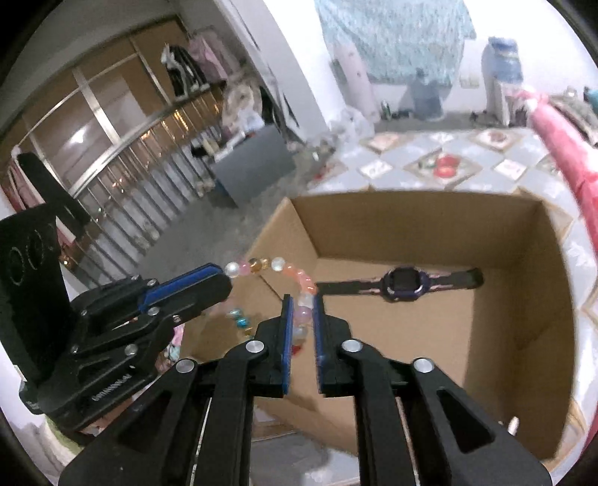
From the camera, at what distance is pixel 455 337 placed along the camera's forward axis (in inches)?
7.95

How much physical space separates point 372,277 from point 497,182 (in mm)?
305

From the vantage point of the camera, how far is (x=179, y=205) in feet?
7.427

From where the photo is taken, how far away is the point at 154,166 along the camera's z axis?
195.0cm

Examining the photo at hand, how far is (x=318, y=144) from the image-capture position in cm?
186.8

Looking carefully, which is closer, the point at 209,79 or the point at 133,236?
the point at 209,79

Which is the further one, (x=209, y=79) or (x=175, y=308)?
(x=209, y=79)

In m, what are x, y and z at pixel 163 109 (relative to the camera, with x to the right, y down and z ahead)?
(-1.536, -1.457, 1.789)

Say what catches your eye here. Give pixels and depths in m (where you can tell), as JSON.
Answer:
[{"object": "bracelet", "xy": [299, 279]}, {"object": "box", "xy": [374, 228], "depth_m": 0.279}, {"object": "purple watch", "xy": [404, 281], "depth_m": 0.261}]

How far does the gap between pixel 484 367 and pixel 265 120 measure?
2118 mm

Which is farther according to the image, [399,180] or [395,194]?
[399,180]

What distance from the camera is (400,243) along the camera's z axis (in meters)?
0.276

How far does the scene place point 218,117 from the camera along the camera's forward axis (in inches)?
89.34

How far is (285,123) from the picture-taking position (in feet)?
5.987

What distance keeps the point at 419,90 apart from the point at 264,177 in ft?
4.949

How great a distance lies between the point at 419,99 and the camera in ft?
4.943

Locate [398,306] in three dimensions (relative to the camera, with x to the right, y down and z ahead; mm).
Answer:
(112, 74, 261)

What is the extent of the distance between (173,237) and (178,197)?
0.582 metres
